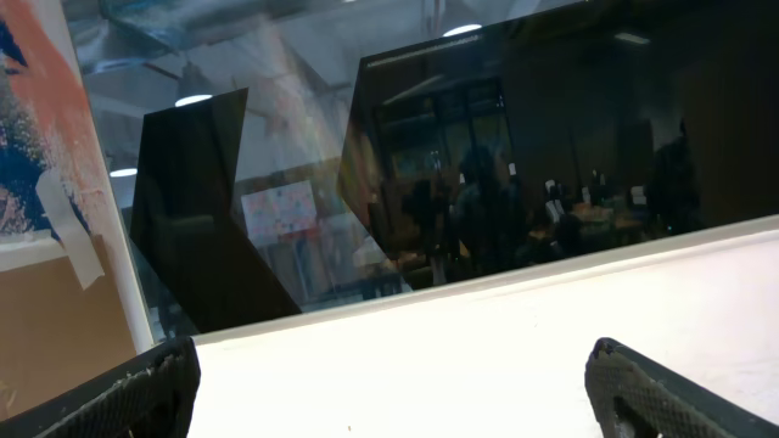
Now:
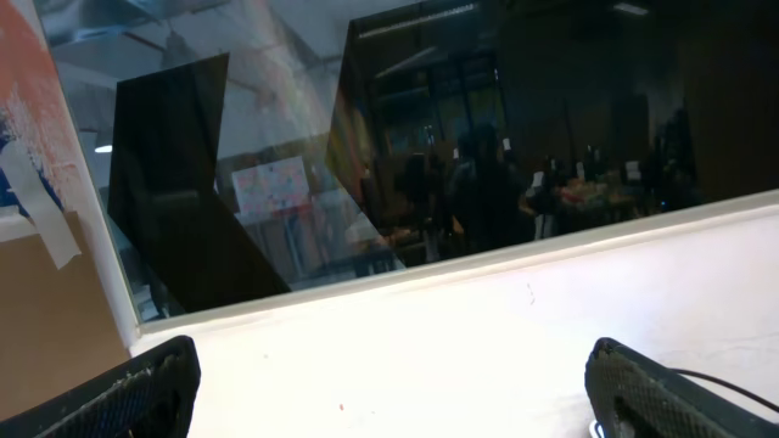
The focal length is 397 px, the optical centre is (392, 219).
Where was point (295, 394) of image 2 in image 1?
[304, 413]
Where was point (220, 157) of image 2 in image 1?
[235, 184]
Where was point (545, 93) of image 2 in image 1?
[548, 119]
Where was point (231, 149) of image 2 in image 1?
[243, 173]
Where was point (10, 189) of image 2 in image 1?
[44, 214]
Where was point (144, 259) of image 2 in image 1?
[161, 280]
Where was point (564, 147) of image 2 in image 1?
[567, 172]
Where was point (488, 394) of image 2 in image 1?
[495, 416]
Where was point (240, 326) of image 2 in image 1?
[252, 346]
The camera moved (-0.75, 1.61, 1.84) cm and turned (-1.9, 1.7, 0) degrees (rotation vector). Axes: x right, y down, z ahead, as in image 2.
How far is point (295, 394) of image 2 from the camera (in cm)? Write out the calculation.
Match in image 1: (304, 413)
Lens distortion: small
Corrected for the turn = (304, 413) rotated by (1.9, -1.7, 0) degrees = (293, 398)
Parallax in y = 398 - 394 = 4 px, too small to triangulate
Estimated depth ≈ 68.6 cm
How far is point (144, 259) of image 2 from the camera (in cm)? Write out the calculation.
Match in image 1: (161, 280)
Lens distortion: small
Corrected for the turn = (161, 280) rotated by (1.9, -1.7, 0) degrees = (146, 268)
Parallax in y = 268 - 259 = 9 px, too small to triangulate
Estimated depth ≈ 67.8 cm
